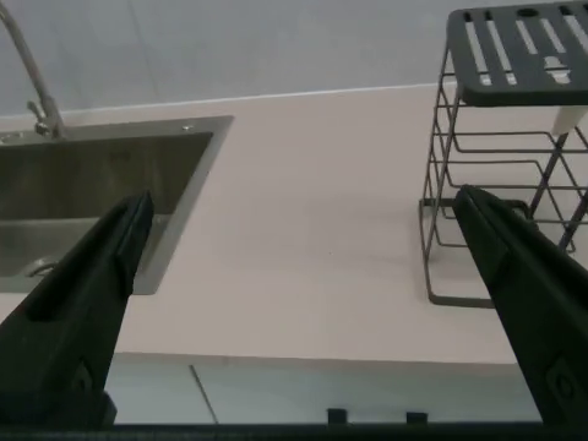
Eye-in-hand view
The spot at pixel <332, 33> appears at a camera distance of 723 mm.
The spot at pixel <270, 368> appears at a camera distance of 329 mm.
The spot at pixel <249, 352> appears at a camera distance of 339 mm.
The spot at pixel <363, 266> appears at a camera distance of 406 mm.
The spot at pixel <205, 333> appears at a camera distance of 358 mm.
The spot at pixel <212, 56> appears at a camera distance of 763 mm.
